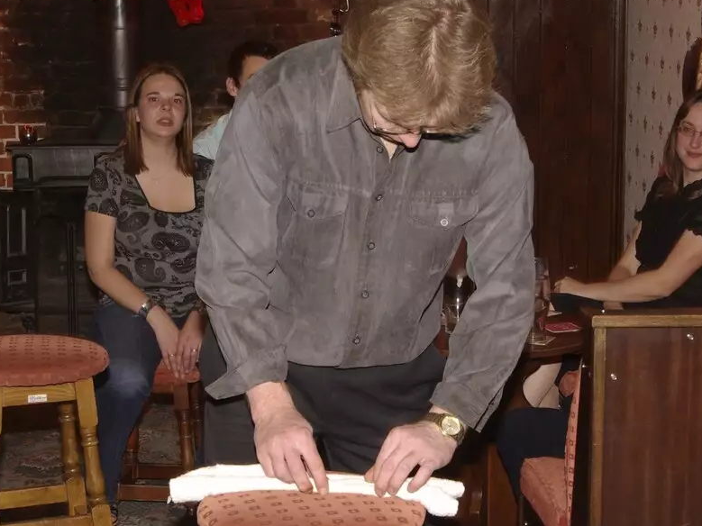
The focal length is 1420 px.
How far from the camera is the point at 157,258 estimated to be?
3872 mm

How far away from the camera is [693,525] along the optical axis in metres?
2.66

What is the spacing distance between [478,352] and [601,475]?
604 millimetres

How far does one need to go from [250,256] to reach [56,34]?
4.50m

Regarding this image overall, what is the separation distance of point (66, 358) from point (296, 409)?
947 mm

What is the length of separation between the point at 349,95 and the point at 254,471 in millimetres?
571

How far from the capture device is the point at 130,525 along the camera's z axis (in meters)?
3.96

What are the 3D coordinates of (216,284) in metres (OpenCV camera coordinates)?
(-0.20, 0.03, 2.11)

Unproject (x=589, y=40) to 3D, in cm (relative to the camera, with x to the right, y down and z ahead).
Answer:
(108, -101, 642)

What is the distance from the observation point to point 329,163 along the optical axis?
2123 mm

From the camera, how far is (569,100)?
6.48 m

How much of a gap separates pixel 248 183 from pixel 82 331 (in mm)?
4019

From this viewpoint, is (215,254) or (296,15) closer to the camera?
(215,254)

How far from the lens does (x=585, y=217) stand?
662 centimetres

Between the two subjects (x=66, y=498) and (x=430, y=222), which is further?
(x=66, y=498)

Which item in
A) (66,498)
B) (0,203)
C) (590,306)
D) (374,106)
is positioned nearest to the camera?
(374,106)

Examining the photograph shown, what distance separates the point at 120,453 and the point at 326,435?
1.53m

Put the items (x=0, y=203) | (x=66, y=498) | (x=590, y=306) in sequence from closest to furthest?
(x=66, y=498) < (x=590, y=306) < (x=0, y=203)

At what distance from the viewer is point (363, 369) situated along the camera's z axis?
2.28 meters

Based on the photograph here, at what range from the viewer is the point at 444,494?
203cm

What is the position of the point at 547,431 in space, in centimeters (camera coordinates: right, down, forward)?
(43, 37, 315)

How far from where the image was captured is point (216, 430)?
7.58ft
